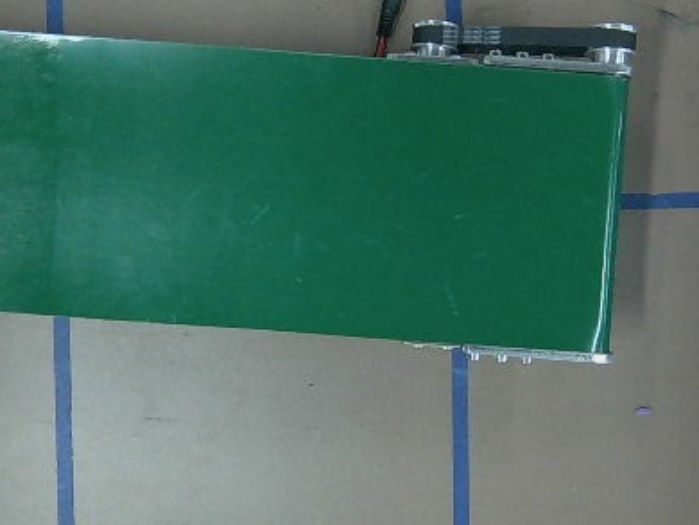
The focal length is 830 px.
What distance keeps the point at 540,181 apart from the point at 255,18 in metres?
0.205

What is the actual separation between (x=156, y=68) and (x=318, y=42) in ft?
0.348

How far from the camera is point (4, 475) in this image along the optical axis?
0.537 m

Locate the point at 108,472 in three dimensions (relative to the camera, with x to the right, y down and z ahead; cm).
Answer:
(-14.8, 12.9, 53.2)

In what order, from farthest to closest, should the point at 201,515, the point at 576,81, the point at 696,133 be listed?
the point at 201,515 > the point at 696,133 > the point at 576,81

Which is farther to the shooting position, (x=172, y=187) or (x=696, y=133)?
(x=696, y=133)

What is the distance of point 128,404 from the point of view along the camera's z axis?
528mm

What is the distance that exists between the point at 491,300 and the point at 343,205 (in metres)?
0.094

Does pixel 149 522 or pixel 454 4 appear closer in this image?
pixel 454 4

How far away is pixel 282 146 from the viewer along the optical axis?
1.463 ft

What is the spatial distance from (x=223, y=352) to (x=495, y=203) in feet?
0.647

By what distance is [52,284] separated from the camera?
45.8 cm

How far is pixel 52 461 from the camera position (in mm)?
534

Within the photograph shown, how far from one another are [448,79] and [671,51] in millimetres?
158

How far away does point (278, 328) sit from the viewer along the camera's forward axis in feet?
1.468

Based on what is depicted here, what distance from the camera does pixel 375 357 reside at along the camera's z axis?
51.5 centimetres

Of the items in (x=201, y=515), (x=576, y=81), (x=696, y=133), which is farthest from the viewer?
(x=201, y=515)

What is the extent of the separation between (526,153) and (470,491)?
0.714 feet

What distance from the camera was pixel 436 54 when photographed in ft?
1.516

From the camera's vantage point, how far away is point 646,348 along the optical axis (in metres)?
0.502

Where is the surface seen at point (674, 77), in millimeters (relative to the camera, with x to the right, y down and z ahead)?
(200, -114, 491)

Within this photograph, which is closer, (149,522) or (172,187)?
(172,187)

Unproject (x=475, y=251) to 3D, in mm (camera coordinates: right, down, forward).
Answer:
(67, -6, 438)
